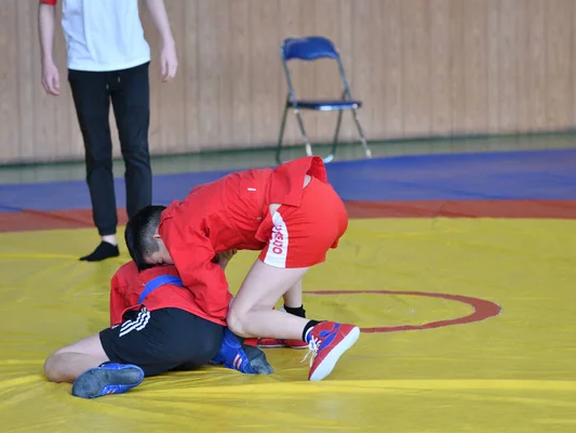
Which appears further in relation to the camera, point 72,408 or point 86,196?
point 86,196

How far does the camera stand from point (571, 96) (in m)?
23.0

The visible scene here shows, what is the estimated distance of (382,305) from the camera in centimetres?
753

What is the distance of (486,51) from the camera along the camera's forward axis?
72.1 feet

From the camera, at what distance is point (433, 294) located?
785cm

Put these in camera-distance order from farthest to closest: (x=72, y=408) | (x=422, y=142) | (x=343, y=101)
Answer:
1. (x=422, y=142)
2. (x=343, y=101)
3. (x=72, y=408)

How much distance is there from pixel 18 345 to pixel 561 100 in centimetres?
1680

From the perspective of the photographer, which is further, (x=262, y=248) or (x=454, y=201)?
(x=454, y=201)

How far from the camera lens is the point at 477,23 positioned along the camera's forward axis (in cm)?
2183

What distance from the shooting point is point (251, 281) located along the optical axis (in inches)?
237

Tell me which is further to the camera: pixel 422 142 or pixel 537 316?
pixel 422 142

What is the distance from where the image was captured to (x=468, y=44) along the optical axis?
71.5ft

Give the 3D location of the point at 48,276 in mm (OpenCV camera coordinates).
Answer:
(-889, 222, 8896)

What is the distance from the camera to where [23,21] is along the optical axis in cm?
1782

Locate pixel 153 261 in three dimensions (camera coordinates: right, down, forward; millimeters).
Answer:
(-346, 116, 6201)

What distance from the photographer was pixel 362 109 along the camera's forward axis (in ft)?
69.3

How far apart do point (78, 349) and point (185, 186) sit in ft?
30.7

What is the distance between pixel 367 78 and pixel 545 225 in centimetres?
1025

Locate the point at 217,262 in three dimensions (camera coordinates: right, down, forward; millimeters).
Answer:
(-189, 124, 6466)

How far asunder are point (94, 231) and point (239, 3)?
8635mm

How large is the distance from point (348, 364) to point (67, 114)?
12.6 metres

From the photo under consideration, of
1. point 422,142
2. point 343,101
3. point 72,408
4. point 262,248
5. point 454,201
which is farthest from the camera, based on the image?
point 422,142

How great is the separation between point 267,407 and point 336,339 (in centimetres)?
55
